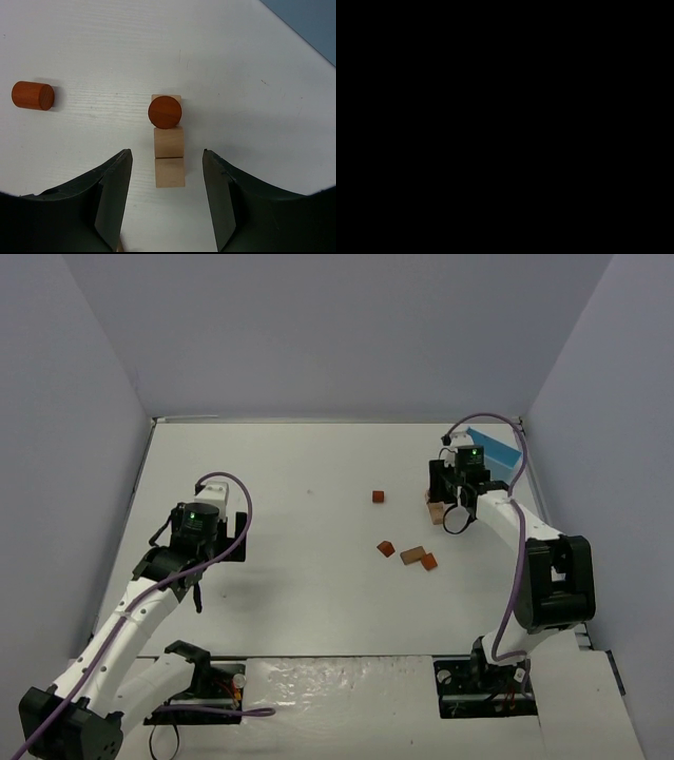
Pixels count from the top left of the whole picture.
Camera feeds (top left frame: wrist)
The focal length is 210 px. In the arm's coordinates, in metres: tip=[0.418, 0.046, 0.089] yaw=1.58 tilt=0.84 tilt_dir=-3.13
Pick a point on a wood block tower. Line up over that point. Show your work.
Wood block tower: pixel (169, 142)
Spot straight below the gripper: (167, 145)
Offset right in the image ~ 0.002 m
Offset up in the image ~ 0.002 m
Image right, in the arm's axes = (cos(yaw), sin(yaw)) = (cos(1.58), sin(1.58)) = (-0.009, 1.000)
Image up, in the arm's axes = (-sin(yaw), cos(yaw)) = (-1.000, -0.009)
Move = offset right * image right + offset up * image up = 0.002 * (-0.009, 1.000) + 0.002 * (-1.000, -0.009) = (-0.002, 0.002) m
Goal = tip + move = (0.418, 0.046) + (-0.002, 0.002) = (0.416, 0.048) m
Length of the move = sqrt((-0.002)**2 + 0.002**2) = 0.003 m
Lined up before the move (within 0.02 m)? 0.003 < 0.02, so yes
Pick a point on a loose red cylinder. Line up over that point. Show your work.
Loose red cylinder: pixel (33, 95)
Spot straight below the gripper: (167, 145)
Offset right in the image ~ -0.136 m
Offset up in the image ~ 0.050 m
Image right, in the arm's axes = (cos(yaw), sin(yaw)) = (cos(1.58), sin(1.58)) = (-0.009, 1.000)
Image up, in the arm's axes = (-sin(yaw), cos(yaw)) = (-1.000, -0.009)
Move = offset right * image right + offset up * image up = -0.136 * (-0.009, 1.000) + 0.050 * (-1.000, -0.009) = (-0.049, -0.136) m
Goal = tip + move = (0.418, 0.046) + (-0.049, -0.136) = (0.369, -0.090) m
Length of the move = sqrt((-0.049)**2 + (-0.136)**2) = 0.145 m
Lined up before the move (within 0.02 m)? 0.145 >= 0.02, so no
